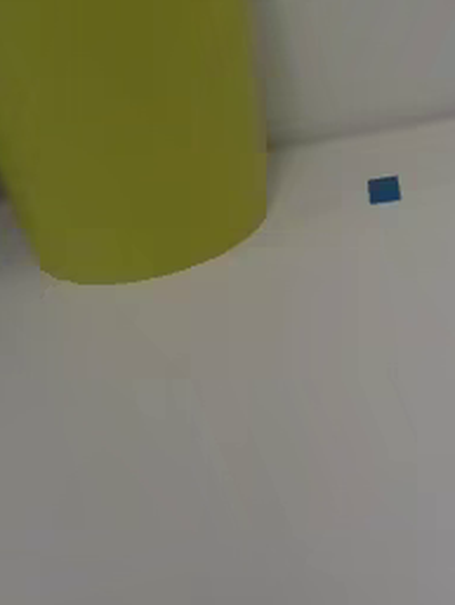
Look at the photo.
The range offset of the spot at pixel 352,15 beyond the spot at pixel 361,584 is 321 millimetres.
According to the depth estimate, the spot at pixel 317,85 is 667 millimetres from the camera.
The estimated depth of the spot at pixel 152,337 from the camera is 485 millimetres.
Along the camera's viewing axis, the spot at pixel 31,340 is 508 millimetres out.
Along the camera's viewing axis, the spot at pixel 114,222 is 528 millimetres out.
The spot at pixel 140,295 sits 530 millimetres from the camera.
